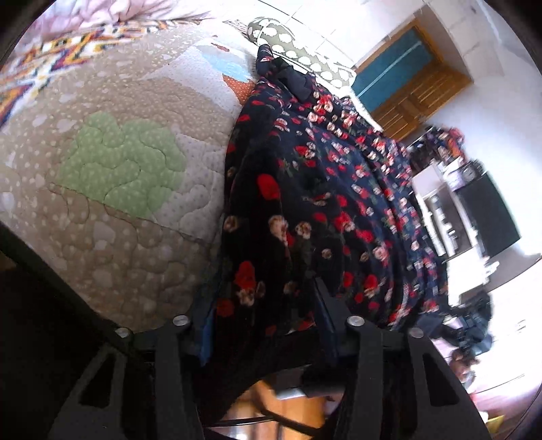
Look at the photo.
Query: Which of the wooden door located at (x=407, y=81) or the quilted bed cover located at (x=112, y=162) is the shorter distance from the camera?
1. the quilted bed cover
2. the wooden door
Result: 1
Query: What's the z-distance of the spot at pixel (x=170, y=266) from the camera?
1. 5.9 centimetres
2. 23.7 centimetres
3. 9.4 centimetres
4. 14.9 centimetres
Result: 3
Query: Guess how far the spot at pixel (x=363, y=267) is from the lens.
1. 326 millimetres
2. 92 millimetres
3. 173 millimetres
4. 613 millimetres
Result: 3
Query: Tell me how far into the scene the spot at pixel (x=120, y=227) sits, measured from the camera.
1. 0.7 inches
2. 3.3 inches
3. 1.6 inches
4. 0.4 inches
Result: 2
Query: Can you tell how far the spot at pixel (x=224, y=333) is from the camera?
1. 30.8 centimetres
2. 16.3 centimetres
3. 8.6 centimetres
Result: 3
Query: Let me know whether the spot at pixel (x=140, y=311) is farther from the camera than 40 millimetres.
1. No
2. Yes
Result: 2
